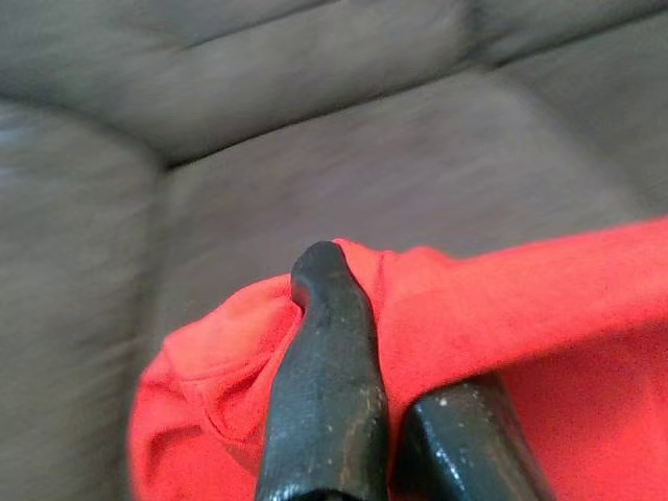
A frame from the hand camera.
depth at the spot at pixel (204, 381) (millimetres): 90
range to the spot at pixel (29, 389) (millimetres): 293
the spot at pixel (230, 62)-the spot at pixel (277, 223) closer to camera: spot at pixel (277, 223)
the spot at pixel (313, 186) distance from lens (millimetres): 458
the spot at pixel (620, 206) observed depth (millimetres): 391
